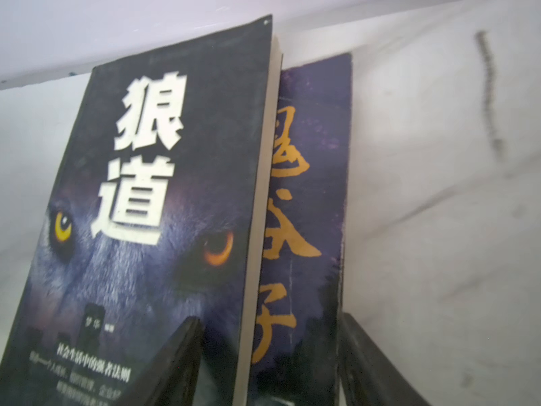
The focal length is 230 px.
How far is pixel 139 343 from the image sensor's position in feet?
0.34

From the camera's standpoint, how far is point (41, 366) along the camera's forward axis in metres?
0.12

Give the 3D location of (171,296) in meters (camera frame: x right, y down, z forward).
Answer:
(-0.045, 0.040, 0.104)

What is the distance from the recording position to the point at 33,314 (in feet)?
0.42

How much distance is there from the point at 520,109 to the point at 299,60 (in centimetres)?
11.9

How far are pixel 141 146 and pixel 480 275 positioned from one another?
0.585 ft

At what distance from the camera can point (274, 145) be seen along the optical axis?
11.8cm

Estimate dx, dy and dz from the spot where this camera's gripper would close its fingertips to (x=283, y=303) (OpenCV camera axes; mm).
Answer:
(8, -8, 1)

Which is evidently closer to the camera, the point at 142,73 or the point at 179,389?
the point at 179,389

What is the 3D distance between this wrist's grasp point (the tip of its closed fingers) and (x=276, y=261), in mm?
25

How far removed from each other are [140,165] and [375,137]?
13.2cm

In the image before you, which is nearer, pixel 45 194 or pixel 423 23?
pixel 423 23

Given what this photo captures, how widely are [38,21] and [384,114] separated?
31.4 cm

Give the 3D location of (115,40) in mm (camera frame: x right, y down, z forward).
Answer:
(-153, -151, 218)

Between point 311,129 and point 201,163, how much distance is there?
5.8 cm

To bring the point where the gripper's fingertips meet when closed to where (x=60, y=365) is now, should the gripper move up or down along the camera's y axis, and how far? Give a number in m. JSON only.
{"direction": "down", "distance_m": 0.030}

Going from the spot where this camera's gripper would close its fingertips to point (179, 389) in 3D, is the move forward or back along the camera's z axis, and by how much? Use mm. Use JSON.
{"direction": "back", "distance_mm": 19}

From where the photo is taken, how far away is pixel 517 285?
0.325 ft

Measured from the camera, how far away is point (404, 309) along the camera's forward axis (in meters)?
0.11

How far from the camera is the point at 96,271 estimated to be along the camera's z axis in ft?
0.40

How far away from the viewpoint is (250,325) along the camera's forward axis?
3.76 inches

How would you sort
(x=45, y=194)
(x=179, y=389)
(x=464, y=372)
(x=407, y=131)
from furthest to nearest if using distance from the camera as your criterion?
1. (x=45, y=194)
2. (x=407, y=131)
3. (x=464, y=372)
4. (x=179, y=389)

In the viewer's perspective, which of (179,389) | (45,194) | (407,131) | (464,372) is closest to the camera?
(179,389)

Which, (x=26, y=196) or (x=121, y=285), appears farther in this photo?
(x=26, y=196)

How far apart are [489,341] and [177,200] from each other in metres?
0.15

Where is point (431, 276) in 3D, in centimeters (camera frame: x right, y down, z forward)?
(7.4, 3.1, 10.7)

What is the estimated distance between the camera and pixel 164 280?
4.19 inches
